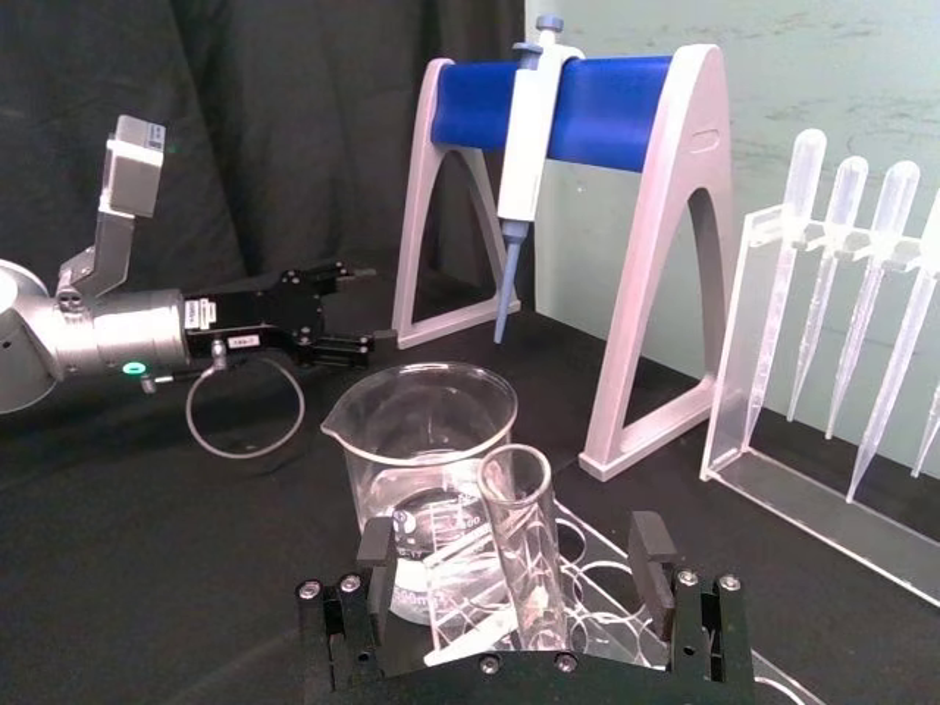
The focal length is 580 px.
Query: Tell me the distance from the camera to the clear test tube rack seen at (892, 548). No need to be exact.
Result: 34 cm
